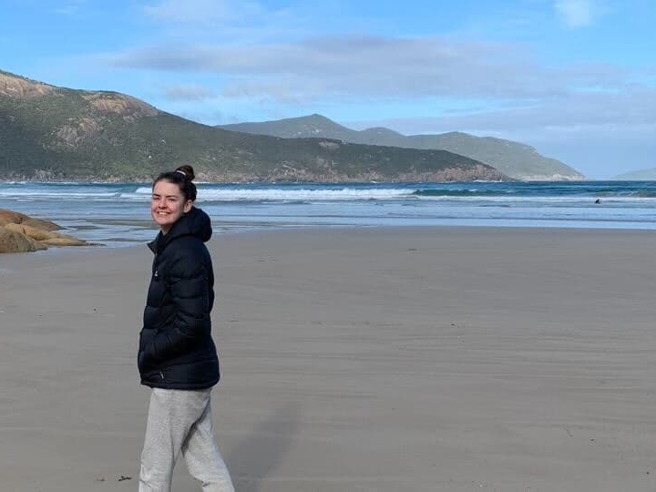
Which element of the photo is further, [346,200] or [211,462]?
[346,200]

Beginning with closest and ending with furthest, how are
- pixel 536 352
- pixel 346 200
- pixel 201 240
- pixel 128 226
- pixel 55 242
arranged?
pixel 201 240 → pixel 536 352 → pixel 55 242 → pixel 128 226 → pixel 346 200

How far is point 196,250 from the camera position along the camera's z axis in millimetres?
3028

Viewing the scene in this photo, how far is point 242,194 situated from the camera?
55.8 meters

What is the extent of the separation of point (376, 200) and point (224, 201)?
28.1ft

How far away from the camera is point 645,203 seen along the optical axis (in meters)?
40.3

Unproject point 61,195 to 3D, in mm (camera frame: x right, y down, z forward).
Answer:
(-18565, -3531, 55471)

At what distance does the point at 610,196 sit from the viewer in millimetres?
47764

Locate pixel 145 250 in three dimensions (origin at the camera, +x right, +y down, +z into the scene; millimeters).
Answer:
(-3320, 74, 14588)

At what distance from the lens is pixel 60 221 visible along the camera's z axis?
25323 mm

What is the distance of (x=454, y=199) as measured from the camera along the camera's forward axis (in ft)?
150

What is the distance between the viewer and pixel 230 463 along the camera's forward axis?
13.3 feet

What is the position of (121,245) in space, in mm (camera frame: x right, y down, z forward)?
(-4197, -9, 16288)

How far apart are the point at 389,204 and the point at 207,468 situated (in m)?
37.4

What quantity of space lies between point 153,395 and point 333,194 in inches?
1989

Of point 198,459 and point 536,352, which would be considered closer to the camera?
point 198,459

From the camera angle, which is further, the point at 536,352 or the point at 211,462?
the point at 536,352

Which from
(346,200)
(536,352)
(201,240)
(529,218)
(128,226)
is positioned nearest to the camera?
(201,240)

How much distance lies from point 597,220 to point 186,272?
24429 mm

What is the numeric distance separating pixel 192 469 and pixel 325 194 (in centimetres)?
5025

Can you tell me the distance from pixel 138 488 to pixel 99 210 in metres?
32.3

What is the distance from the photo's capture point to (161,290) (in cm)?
306

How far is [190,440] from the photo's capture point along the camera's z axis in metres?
3.31
